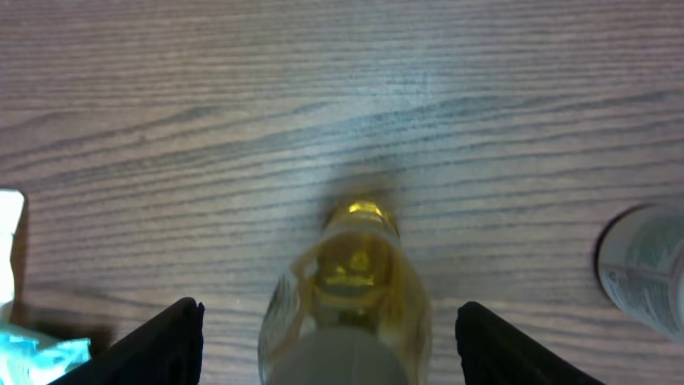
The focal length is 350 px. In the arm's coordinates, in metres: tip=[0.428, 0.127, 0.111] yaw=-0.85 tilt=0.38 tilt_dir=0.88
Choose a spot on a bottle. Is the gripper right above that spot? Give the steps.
Bottle: pixel (639, 260)
Going straight down, the gripper lands at: (352, 238)
Error right in the picture ≈ 0.140 m
Error up in the picture ≈ -0.002 m
Picture right, in the arm's axes = (cos(yaw), sin(yaw)) = (cos(-0.85), sin(-0.85)) = (0.660, -0.751)
Picture up, in the arm's axes = (-sin(yaw), cos(yaw)) = (0.751, 0.660)
Move = error right * picture right + error up * picture up = 0.140 * (0.660, -0.751) + (-0.002) * (0.751, 0.660) = (0.091, -0.106) m
Target = tip + move = (0.428, 0.127) + (0.091, -0.106) = (0.519, 0.021) m
Distance to move = sqrt(0.091^2 + (-0.106)^2) = 0.140 m
Lined up (within 0.02 m)? 0.140 >= 0.02, so no
